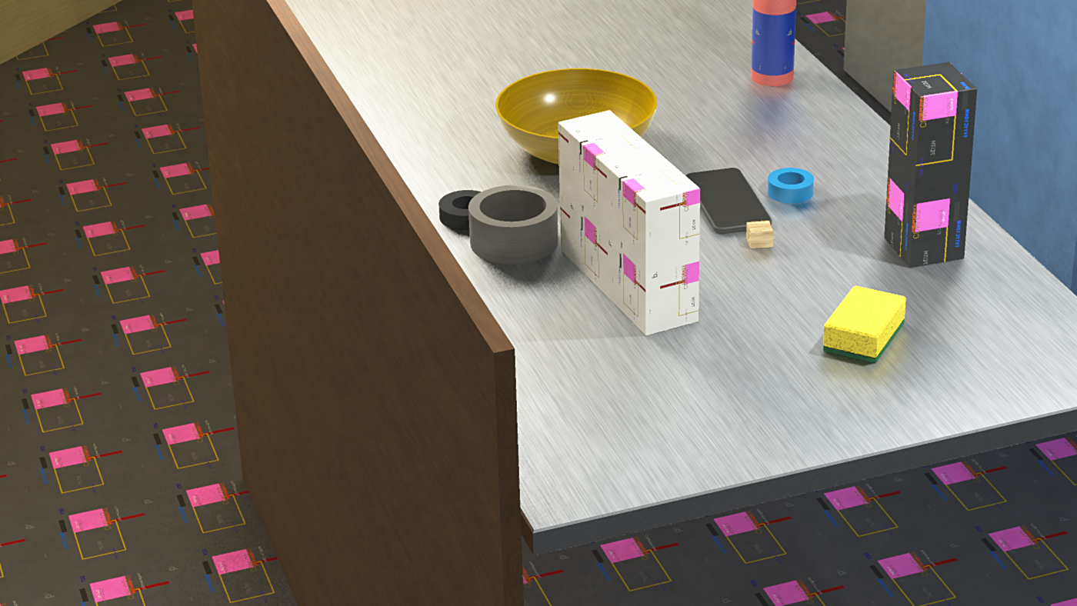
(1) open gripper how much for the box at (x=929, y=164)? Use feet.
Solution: 0.3
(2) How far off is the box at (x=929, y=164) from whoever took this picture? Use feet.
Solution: 8.5
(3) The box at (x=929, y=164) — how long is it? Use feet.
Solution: 0.7
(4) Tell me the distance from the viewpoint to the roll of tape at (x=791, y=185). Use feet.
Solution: 9.1
